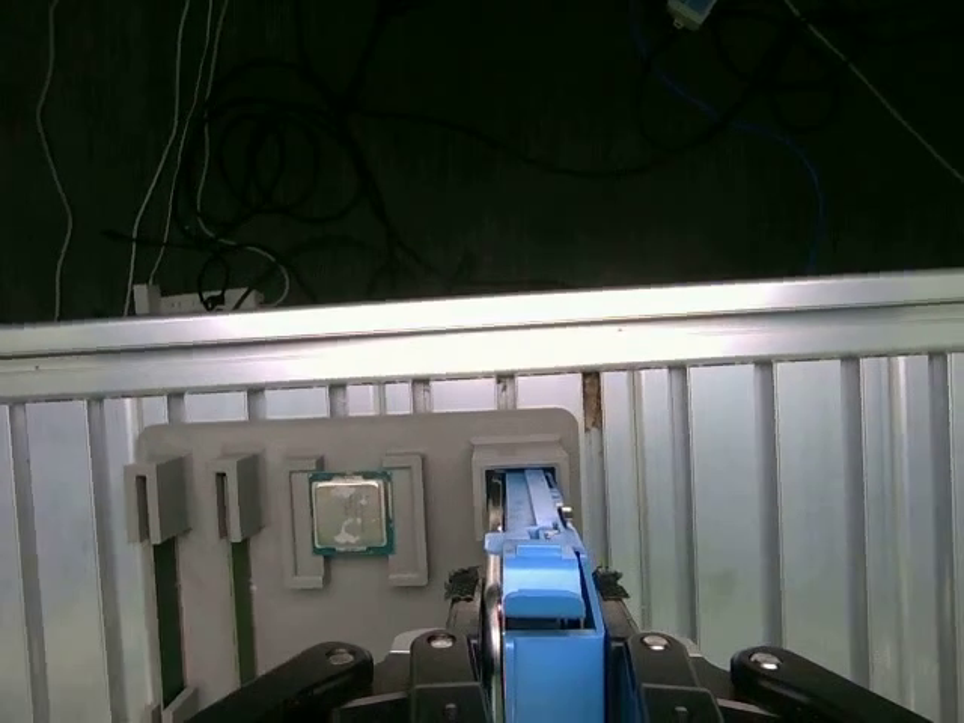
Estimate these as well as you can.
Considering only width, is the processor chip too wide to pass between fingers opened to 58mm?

No.

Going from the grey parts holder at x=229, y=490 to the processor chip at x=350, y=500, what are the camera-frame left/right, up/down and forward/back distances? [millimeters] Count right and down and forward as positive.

[50, 6, 8]

